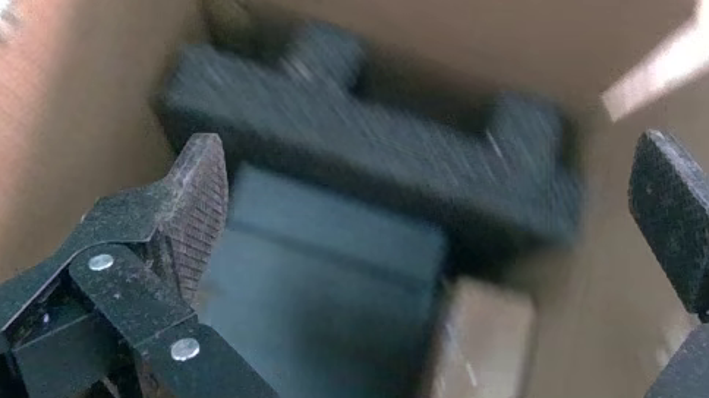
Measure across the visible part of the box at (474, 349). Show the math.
True size ≈ 6.5 cm
Edge pixels: (434, 339), (528, 364)
Size in pixels = √((528 - 434)² + (364 - 339)²) = 97 px
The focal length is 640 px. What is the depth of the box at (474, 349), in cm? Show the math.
Depth = focal length · true size / size in pixels = 640 · 6.5 / 97 = 42.9 cm
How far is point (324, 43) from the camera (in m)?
0.41
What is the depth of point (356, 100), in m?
0.44
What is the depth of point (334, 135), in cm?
39.3
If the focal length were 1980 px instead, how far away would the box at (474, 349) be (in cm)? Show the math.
Depth = focal length · true size / size in pixels = 1980 · 6.5 / 97 = 132.7 cm
